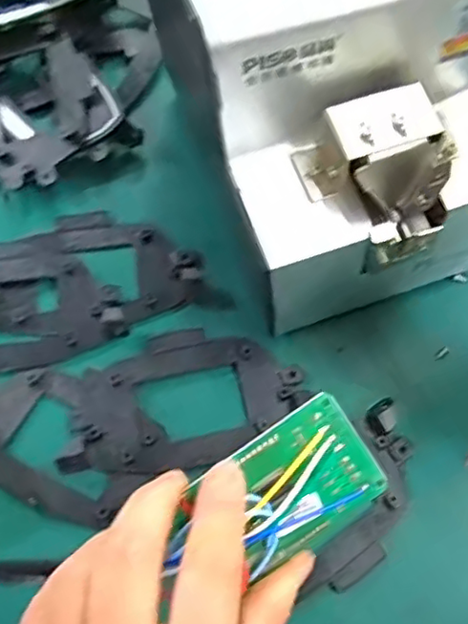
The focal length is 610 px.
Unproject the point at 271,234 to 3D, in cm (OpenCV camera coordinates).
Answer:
(1.8, -3.1, 26.5)

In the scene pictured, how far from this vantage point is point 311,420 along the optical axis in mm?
226

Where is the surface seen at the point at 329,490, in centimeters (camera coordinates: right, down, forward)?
(3.8, 7.1, 22.8)

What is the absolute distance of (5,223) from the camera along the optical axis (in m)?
0.373

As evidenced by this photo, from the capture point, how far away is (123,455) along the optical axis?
0.303m

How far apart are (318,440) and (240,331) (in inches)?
4.45

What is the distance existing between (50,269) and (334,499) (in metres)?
0.206

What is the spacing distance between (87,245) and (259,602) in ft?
0.721

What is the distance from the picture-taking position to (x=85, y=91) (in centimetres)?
38.6

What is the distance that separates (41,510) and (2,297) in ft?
0.379

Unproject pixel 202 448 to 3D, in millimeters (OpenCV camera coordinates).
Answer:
(-14, 71, 309)

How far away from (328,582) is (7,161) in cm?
29.2

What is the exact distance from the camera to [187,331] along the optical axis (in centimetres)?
33.4

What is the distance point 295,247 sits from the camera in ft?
0.855

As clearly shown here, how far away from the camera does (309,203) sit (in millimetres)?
268

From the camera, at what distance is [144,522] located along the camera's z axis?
7.66 inches

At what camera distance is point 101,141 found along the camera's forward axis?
378 mm

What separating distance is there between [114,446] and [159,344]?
0.191 ft
